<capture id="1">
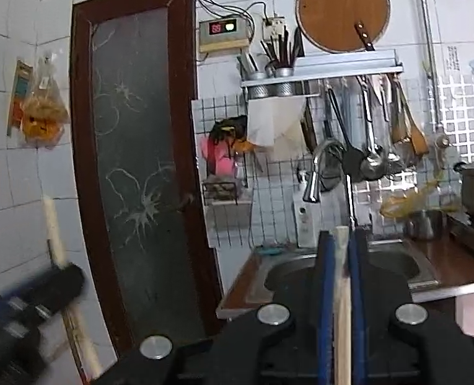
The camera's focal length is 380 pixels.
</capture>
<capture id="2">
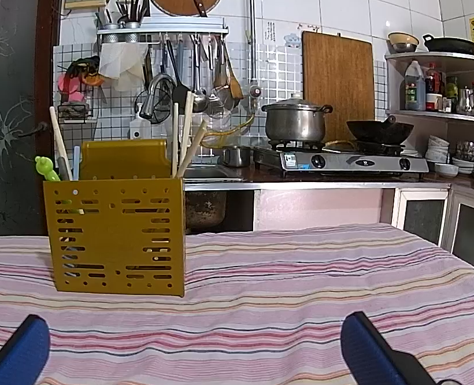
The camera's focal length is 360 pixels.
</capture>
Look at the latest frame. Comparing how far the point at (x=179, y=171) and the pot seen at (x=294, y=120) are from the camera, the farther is the pot seen at (x=294, y=120).
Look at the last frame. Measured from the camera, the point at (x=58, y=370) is 0.22 m away.
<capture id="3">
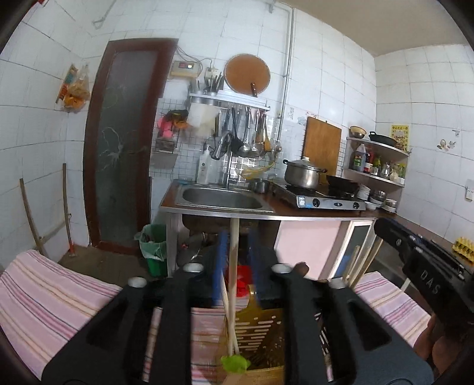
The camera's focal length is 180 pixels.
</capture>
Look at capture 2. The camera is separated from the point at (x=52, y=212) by 0.35 m.
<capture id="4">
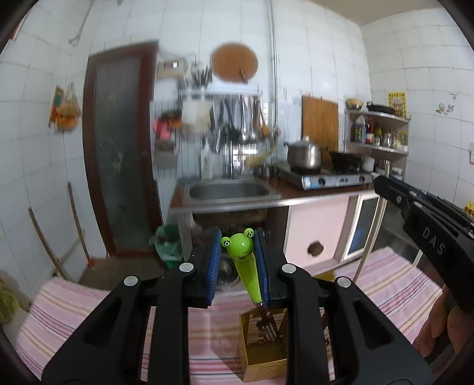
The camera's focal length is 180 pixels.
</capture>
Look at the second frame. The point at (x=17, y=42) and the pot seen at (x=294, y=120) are 1.37 m apart.
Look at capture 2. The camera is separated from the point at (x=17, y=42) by 1.40 m.
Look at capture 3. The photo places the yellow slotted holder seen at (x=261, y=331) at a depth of 0.18 m.
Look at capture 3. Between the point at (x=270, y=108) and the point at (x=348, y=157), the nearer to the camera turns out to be the point at (x=270, y=108).
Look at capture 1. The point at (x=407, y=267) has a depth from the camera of 1.02 m.
